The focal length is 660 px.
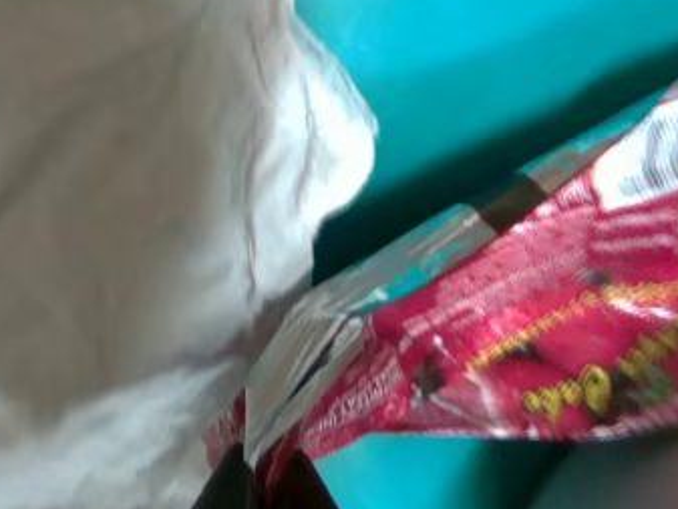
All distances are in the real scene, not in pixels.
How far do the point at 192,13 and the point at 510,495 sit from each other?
0.388 ft

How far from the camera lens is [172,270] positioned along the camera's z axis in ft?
0.347

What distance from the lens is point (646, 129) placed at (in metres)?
0.112

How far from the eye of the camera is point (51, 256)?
0.103 metres

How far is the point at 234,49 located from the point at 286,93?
0.010 metres

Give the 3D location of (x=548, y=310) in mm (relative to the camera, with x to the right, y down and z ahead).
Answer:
(37, 10, 122)

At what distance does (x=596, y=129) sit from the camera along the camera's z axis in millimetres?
117

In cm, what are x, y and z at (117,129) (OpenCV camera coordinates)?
(-3.5, -2.0, 10.0)

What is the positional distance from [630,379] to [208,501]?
8.7 centimetres

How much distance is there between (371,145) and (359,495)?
75 millimetres

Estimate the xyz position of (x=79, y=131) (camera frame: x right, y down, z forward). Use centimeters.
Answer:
(-4.1, -1.9, 9.9)

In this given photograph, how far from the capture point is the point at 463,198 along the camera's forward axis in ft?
0.388

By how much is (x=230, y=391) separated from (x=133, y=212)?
0.115 ft

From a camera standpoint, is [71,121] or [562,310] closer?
[71,121]

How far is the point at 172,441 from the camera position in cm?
11.4

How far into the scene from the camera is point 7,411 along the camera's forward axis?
0.108 m

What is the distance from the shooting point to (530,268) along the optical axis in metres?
0.116

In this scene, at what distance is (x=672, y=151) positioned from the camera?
0.114m

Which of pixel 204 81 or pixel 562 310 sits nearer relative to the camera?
pixel 204 81

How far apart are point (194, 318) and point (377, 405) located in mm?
36

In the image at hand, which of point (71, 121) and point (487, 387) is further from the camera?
point (487, 387)
